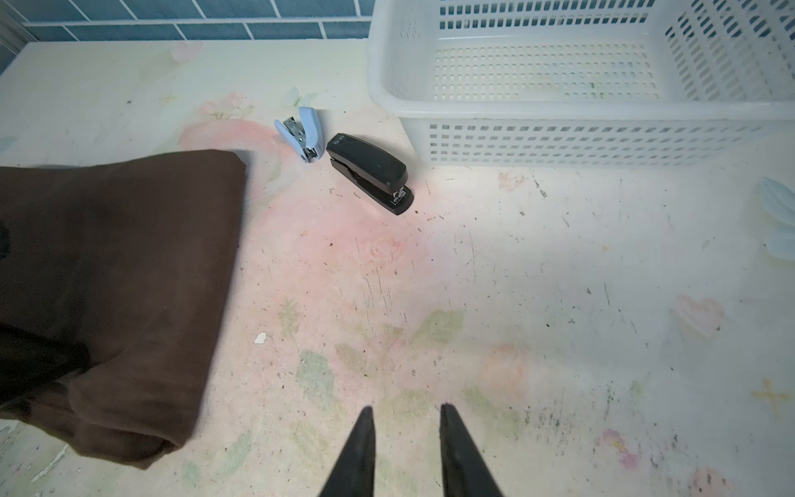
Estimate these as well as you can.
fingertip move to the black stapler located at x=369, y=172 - 2.8 centimeters to the left, 3.5 centimeters up, 21.2 centimeters forward
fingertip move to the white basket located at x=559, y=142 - 13.8 centimeters to the right, 6.2 centimeters up, 19.5 centimeters forward
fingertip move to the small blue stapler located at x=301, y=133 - 11.5 centimeters to the left, 6.1 centimeters up, 29.4 centimeters forward
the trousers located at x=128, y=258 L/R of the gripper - Left
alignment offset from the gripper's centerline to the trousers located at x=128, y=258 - 27.3 centimeters to the left, 3.9 centimeters down
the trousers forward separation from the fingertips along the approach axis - 19.2 centimeters
